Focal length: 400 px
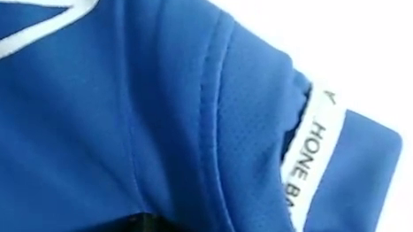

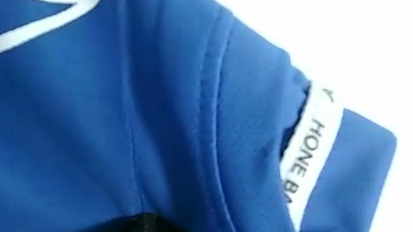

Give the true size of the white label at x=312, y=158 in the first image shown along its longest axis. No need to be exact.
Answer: 3 cm
